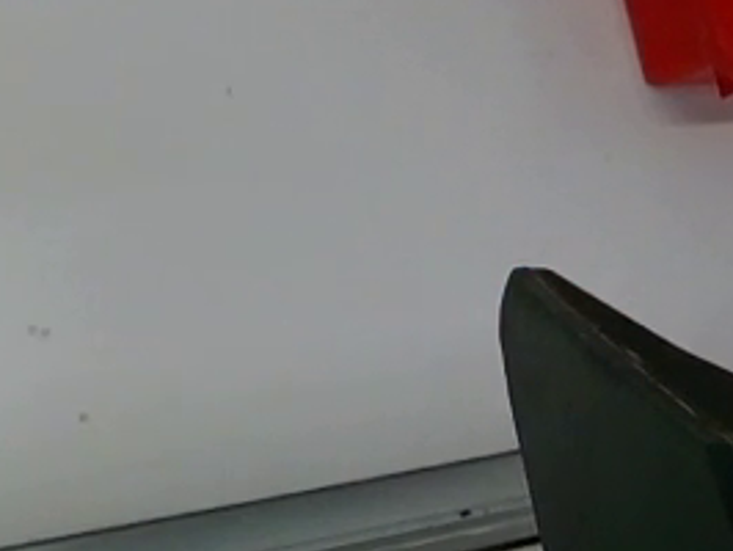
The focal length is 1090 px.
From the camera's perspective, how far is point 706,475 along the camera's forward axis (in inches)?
3.42

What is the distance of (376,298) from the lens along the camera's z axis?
516mm

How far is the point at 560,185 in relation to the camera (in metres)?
0.57

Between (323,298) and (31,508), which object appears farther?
(323,298)

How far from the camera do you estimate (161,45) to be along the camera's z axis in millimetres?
488

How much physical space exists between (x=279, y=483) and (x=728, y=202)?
0.984 feet

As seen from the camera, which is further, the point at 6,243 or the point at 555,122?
the point at 555,122

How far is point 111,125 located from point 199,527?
17.9 cm

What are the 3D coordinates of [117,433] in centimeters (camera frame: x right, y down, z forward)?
(-10.5, 6.6, 45.5)

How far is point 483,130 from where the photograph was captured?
555 mm

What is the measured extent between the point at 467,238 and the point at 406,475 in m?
0.12

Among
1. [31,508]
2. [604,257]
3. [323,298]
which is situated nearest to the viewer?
[31,508]

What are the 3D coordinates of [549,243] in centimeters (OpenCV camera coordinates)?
(9.1, -1.7, 56.1)

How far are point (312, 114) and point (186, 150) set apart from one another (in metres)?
0.07

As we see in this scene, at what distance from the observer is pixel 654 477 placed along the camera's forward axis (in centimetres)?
9.8

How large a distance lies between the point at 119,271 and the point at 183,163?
5.8cm

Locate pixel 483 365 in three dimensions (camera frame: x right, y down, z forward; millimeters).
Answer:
(55, 42, 534)

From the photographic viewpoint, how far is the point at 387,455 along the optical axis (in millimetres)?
506

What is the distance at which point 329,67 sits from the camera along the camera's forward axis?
1.718 ft

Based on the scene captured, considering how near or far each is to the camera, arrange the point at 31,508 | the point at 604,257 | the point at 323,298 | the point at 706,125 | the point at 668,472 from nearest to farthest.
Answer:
the point at 668,472, the point at 31,508, the point at 323,298, the point at 604,257, the point at 706,125

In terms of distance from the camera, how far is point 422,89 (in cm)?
54.4

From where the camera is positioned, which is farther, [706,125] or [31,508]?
[706,125]
